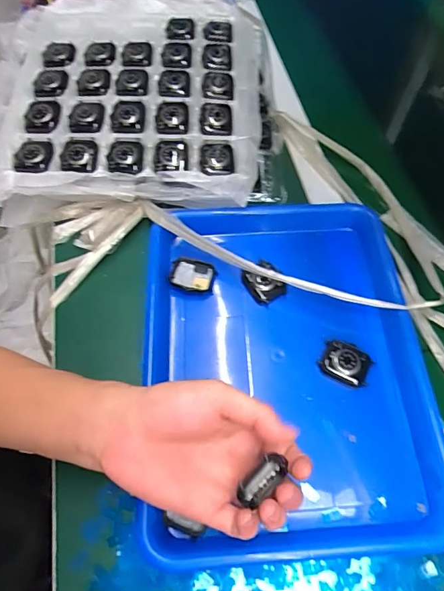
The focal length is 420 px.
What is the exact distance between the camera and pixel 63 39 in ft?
1.811

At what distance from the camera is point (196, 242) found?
1.432ft

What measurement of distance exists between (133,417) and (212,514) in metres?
0.082

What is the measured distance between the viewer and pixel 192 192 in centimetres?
45.0

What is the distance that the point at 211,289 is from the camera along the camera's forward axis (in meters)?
0.438

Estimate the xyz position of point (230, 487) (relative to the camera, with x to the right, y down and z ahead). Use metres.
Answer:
(0.006, 0.131, 0.285)

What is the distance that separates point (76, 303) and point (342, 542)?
33.0cm

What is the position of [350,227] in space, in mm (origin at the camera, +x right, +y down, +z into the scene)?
(145, -77, 466)

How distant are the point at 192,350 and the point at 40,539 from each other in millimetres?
211

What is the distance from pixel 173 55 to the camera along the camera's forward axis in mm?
524

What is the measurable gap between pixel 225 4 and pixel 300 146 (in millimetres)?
241

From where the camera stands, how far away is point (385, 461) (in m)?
0.354

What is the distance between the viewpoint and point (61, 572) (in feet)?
1.071

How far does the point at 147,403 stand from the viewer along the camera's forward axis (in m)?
0.276

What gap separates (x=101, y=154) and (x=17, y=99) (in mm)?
137

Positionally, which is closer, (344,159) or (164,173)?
(164,173)

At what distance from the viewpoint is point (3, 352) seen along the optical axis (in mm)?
372

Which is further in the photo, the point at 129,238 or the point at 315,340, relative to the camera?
the point at 129,238

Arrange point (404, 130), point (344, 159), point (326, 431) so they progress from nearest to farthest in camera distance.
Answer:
point (326, 431)
point (344, 159)
point (404, 130)

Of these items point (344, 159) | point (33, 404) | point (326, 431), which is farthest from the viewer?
point (344, 159)

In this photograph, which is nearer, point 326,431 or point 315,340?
point 326,431

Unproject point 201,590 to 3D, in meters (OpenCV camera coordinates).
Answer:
(-0.015, 0.222, 0.317)

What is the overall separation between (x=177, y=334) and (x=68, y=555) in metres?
0.204
